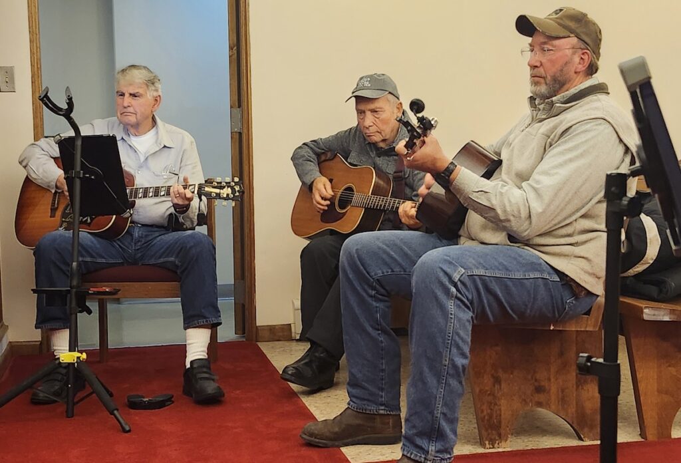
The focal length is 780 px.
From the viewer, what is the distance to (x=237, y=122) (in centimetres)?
357

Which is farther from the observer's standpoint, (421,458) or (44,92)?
(44,92)

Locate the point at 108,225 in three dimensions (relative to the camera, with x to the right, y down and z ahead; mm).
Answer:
(-852, -23, 2873)

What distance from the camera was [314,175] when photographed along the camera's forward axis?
3.10 metres

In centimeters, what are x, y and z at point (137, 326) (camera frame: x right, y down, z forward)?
(-107, 50, 411)

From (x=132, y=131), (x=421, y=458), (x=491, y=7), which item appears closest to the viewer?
(x=421, y=458)

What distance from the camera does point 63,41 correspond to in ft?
15.4

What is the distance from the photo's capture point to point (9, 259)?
3.34 meters

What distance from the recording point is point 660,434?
2.20 meters

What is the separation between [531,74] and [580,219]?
0.42 metres

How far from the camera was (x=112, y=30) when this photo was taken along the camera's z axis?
4.68 meters

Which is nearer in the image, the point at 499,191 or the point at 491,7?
the point at 499,191

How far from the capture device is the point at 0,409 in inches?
99.8

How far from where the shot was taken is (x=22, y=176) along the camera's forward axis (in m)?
3.31

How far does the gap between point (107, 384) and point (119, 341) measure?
0.90 metres

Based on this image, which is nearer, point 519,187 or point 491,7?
point 519,187

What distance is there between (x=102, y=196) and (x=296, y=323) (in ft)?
4.27

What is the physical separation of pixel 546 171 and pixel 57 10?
3.76 m

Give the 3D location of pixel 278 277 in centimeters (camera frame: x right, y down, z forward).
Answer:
(-29, 21, 362)

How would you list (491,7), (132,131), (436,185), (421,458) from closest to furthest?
(421,458) < (436,185) < (132,131) < (491,7)

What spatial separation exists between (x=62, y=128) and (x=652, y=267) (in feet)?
11.4

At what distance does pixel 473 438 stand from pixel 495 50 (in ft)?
7.13

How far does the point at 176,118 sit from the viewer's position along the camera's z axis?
4.69m
